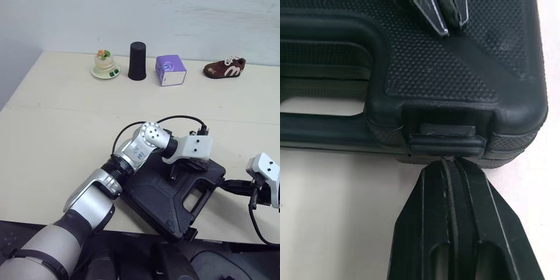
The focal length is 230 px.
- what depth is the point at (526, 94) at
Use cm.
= 7.1
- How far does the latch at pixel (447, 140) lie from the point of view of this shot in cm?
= 7.7
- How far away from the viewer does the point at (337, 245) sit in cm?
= 10.9
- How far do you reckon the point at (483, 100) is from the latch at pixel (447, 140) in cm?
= 1.8
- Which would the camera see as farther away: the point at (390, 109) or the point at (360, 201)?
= point at (360, 201)
